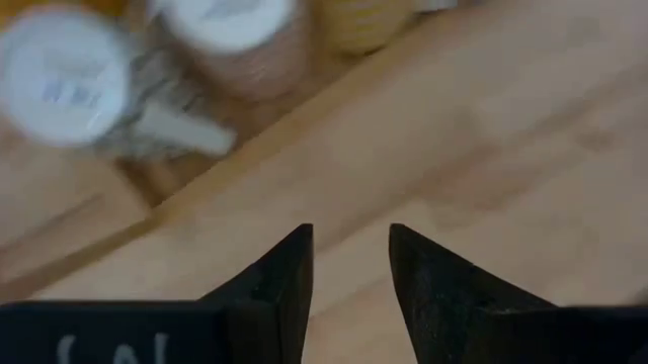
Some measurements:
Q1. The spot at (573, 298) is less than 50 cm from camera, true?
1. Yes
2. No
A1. 1.

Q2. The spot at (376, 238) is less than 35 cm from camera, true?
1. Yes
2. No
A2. 1.

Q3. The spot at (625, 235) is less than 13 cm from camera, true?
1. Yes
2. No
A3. 2.

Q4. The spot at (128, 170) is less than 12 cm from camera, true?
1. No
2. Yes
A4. 1.

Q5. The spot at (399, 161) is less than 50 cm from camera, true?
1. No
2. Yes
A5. 2.

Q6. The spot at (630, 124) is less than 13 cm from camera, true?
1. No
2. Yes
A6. 1.

